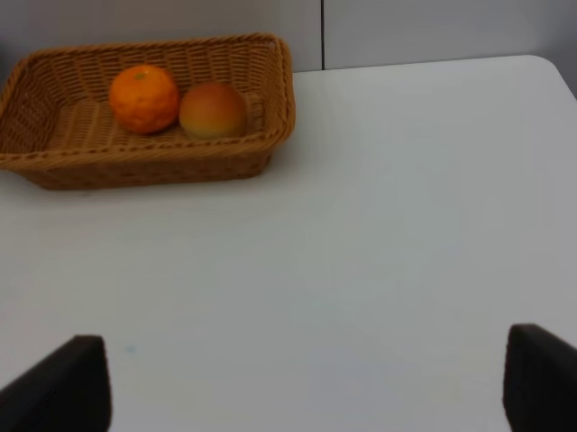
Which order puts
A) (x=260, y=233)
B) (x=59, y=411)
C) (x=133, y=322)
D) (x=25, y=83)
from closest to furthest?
(x=59, y=411)
(x=133, y=322)
(x=260, y=233)
(x=25, y=83)

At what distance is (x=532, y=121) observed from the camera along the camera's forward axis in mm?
586

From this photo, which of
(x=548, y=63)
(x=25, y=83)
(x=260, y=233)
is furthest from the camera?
(x=548, y=63)

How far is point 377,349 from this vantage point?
414mm

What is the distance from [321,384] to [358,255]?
0.126 metres

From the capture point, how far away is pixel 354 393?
1.285ft

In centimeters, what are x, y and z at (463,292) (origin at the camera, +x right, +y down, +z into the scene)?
(14.4, 5.9, 44.4)

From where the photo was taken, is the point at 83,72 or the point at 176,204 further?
the point at 83,72

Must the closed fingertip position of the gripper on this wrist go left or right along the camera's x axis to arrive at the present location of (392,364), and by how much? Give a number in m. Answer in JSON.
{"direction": "right", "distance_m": 0.074}

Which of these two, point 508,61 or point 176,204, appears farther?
point 508,61

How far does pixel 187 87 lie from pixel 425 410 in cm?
44.0

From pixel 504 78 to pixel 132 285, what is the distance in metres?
0.479

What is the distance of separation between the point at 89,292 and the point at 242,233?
0.142 m

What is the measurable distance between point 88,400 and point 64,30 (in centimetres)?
61.6

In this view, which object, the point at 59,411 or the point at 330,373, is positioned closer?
the point at 59,411

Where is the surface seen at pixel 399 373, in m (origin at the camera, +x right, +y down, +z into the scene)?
(0.083, 0.113, 0.400)

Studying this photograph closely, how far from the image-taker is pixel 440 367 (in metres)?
0.401

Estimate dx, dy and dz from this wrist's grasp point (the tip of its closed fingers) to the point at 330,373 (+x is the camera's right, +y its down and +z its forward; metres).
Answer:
(0.027, 0.084, 0.284)

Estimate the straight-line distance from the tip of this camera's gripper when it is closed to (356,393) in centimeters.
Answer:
29.1

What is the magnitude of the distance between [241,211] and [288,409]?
20.4 cm

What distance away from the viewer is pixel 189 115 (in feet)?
1.796

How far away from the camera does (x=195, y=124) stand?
0.545 metres

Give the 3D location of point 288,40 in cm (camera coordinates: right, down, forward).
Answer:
(0.2, -21.3, 64.9)

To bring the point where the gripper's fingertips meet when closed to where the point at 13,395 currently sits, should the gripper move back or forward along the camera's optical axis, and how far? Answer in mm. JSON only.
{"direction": "back", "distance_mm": 29}

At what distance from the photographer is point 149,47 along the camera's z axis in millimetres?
613

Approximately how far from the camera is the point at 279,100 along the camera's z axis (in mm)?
542

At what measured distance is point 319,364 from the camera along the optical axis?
40.9 cm
